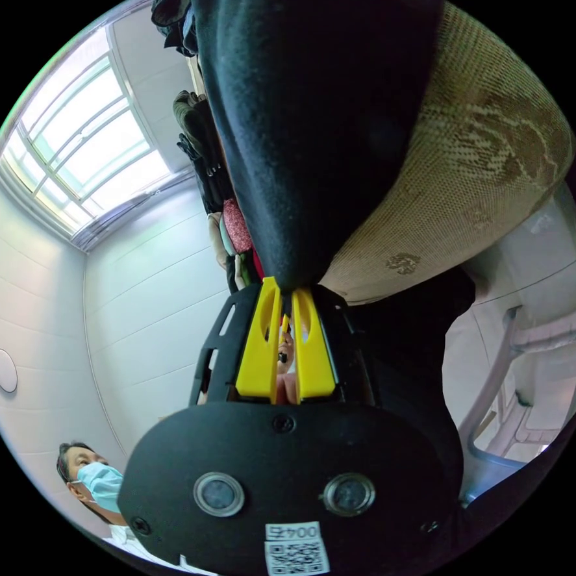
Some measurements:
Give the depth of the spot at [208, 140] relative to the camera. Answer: roughly 64.2 cm
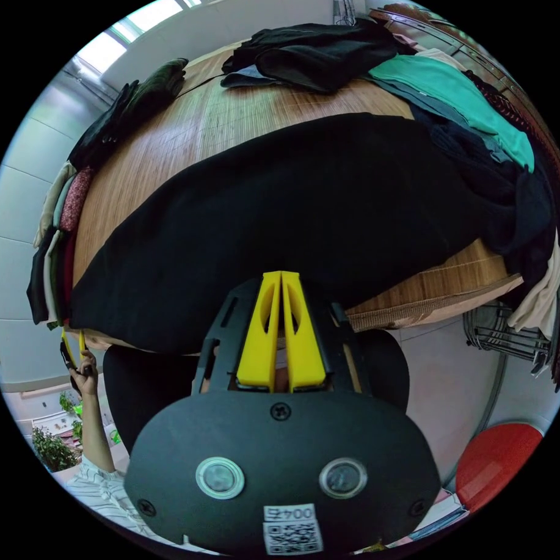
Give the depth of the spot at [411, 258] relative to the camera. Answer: roughly 16.7 cm
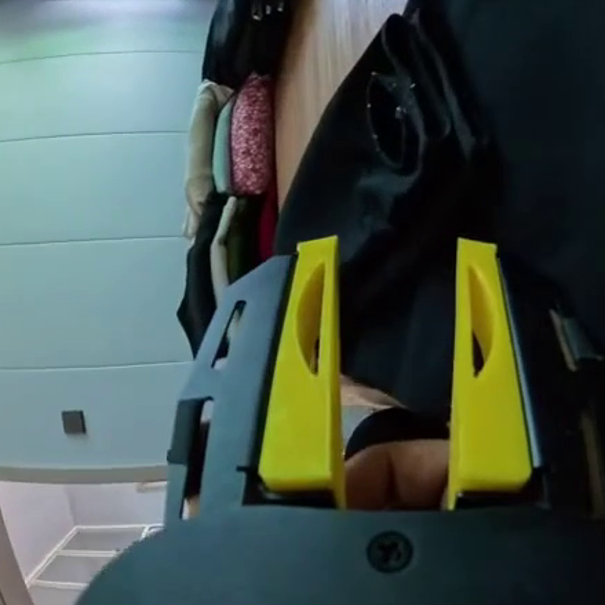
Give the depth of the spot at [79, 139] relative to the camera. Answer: roughly 208.2 cm
